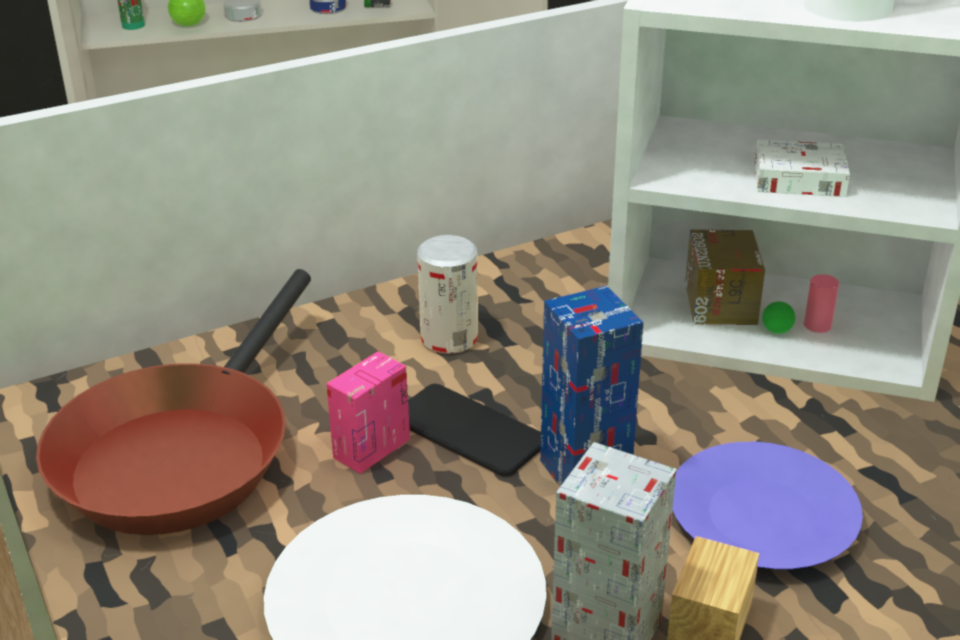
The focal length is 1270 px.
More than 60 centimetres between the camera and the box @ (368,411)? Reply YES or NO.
YES
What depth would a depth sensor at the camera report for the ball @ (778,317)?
The ball @ (778,317) sits about 141 centimetres away.
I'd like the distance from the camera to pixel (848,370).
Somewhere near 138 centimetres.
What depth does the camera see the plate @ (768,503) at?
Its depth is about 121 centimetres.
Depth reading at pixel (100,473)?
I'd estimate 126 centimetres.
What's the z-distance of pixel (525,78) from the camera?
Depth: 157 centimetres.
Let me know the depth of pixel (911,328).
I'd say 144 centimetres.
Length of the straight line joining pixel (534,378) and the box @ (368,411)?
About 23 centimetres apart.
